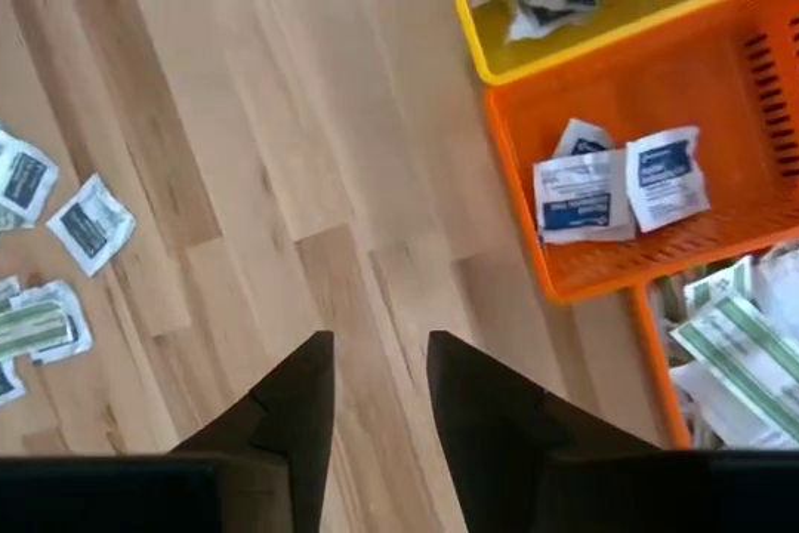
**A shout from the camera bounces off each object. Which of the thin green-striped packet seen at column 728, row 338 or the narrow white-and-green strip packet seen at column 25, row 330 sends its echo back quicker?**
the thin green-striped packet

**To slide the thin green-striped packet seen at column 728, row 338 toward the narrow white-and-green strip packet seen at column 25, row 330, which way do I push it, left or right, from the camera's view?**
left

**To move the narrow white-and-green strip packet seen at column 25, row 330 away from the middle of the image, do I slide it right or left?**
left

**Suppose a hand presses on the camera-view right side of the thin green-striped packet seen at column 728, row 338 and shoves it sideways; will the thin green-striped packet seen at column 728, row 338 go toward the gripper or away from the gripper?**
toward the gripper

